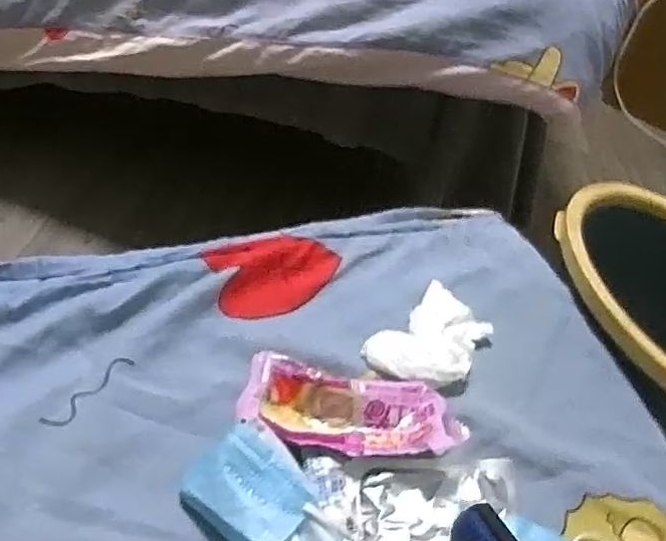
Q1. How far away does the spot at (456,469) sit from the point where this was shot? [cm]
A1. 31.3 cm

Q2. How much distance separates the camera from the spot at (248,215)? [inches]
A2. 31.7 in

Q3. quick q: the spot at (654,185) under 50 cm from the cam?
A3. No

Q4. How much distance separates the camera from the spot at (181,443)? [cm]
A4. 29.8 cm

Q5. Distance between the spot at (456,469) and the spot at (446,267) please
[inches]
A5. 6.4 in

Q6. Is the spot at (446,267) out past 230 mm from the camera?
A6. Yes

